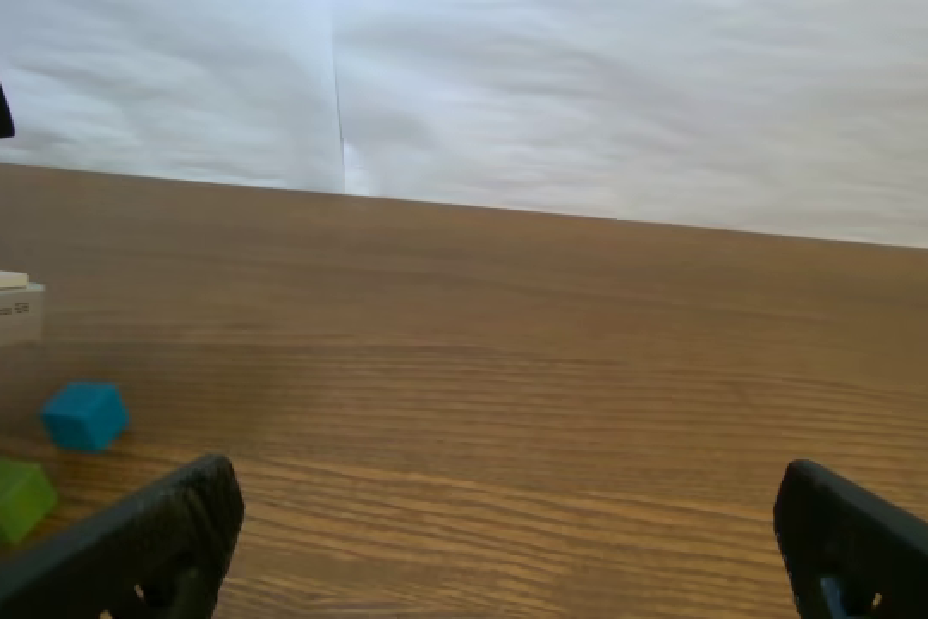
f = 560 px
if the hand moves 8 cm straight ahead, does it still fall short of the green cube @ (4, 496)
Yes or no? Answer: Yes.
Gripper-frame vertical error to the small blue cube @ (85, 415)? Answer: Down by 4.5 in.
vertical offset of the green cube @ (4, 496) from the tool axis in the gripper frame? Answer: Down by 4.7 in.
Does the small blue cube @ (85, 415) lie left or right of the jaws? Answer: Left.
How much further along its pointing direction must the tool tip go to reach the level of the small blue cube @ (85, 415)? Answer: 6.3 in.
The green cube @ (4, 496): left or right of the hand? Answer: Left.
